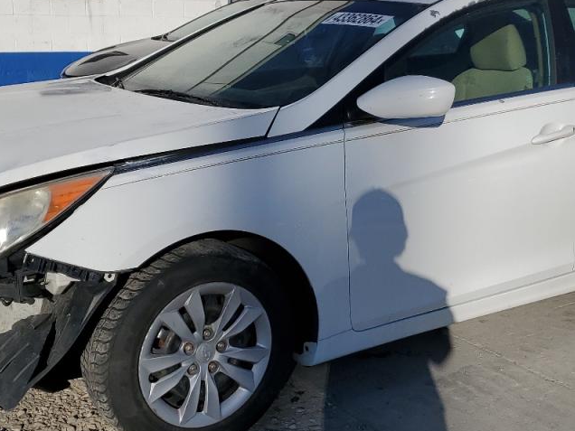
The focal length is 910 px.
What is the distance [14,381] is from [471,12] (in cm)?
242

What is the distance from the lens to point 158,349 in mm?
3227

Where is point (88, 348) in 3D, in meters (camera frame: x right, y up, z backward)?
(-0.67, -0.45, -3.12)

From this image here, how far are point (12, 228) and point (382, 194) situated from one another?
1.40 m

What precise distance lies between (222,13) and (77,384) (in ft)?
7.99

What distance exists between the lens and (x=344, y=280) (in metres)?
3.56

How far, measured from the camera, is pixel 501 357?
168 inches

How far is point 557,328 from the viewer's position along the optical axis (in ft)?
15.2

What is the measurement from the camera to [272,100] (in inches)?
141

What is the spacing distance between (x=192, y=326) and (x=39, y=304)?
534 mm

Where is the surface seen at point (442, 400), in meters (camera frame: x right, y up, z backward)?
(0.66, -0.78, -3.83)

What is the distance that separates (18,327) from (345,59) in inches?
64.0

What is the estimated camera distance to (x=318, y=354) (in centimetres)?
358

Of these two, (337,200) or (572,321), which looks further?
(572,321)

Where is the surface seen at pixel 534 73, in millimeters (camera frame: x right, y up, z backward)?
(1120, 643, -4095)

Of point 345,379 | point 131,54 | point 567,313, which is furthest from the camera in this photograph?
point 131,54

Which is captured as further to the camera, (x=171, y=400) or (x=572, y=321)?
(x=572, y=321)

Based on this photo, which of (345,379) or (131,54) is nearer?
(345,379)

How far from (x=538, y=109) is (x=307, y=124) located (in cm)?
118

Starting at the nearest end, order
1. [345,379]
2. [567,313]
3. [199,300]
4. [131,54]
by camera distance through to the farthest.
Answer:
[199,300] → [345,379] → [567,313] → [131,54]

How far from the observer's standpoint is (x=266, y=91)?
368 cm

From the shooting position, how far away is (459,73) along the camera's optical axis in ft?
12.8

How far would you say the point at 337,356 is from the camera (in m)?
3.63
